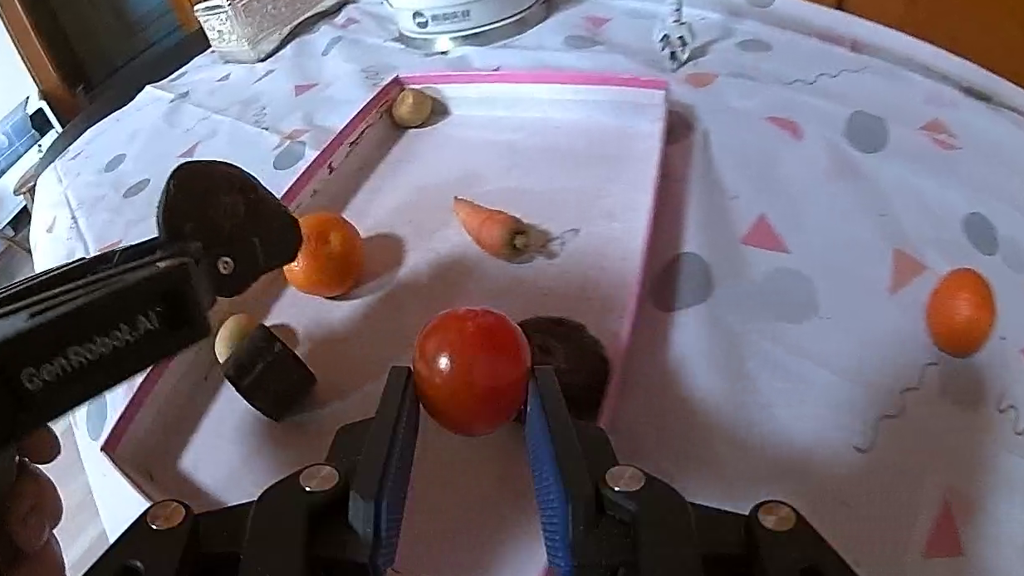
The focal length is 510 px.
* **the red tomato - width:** 1.1 inches.
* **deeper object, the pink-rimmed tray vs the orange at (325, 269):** The pink-rimmed tray.
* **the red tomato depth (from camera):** 4.5 inches.
